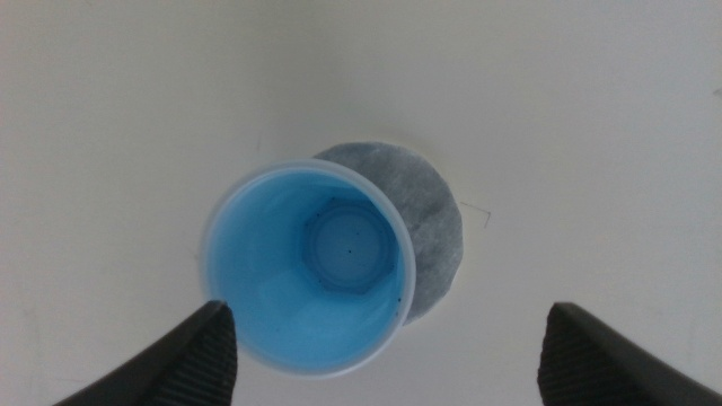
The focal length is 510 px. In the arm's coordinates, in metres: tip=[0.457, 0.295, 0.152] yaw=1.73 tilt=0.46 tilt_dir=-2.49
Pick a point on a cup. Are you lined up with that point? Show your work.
Cup: at (307, 267)
Spot straight below the gripper: (437, 279)
Error right in the image: about -0.060 m
Error up in the image: about 0.006 m
Image right, in the arm's axes = (cos(yaw), sin(yaw)) = (cos(1.73), sin(1.73)) = (-0.159, 0.987)
Image up, in the arm's axes = (-sin(yaw), cos(yaw)) = (-0.987, -0.159)
Move = error right * image right + error up * image up = -0.060 * (-0.159, 0.987) + 0.006 * (-0.987, -0.159) = (0.004, -0.060) m
Goal = tip + move = (0.457, 0.295) + (0.004, -0.060) = (0.461, 0.235) m
Length of the move = sqrt(0.004^2 + (-0.060)^2) = 0.060 m
Lined up (within 0.02 m)? 0.060 >= 0.02, so no
